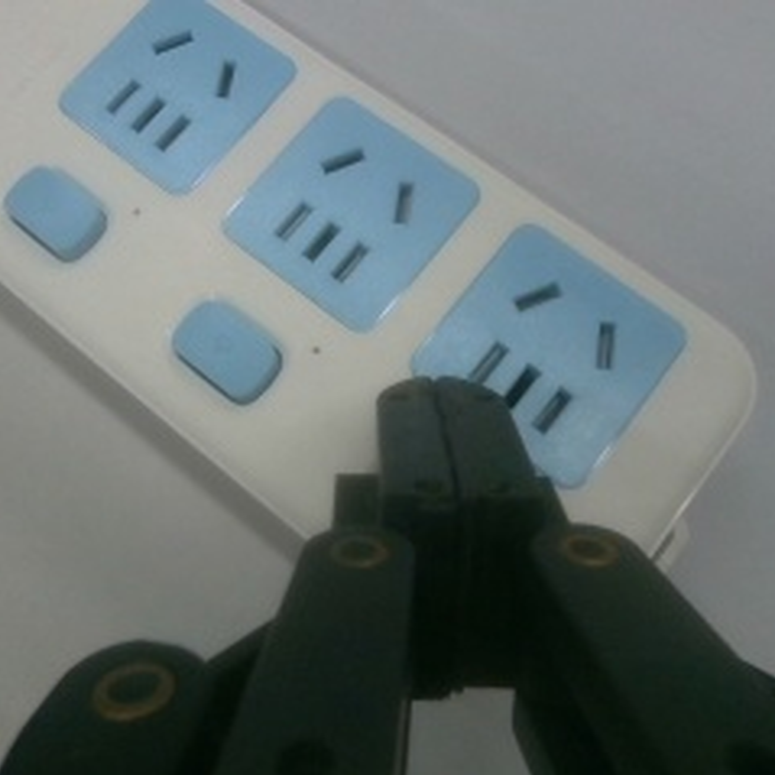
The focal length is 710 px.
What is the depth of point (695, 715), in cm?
5.1
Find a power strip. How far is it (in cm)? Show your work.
Pixel: (319, 277)
Endpoints: (190, 438), (415, 117)
Apparent size = sqrt((415 - 190)^2 + (438 - 117)^2) = 392 px
Real size: about 6.9 cm
Distance = focal length * real size / apparent size = 710 * 6.9 / 392 = 12.5 cm
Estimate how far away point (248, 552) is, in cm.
13.9
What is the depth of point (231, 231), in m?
0.123
